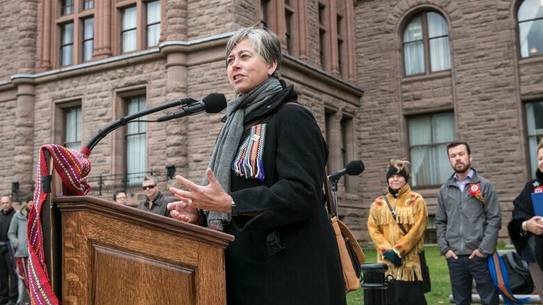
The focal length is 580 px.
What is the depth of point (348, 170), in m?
5.39
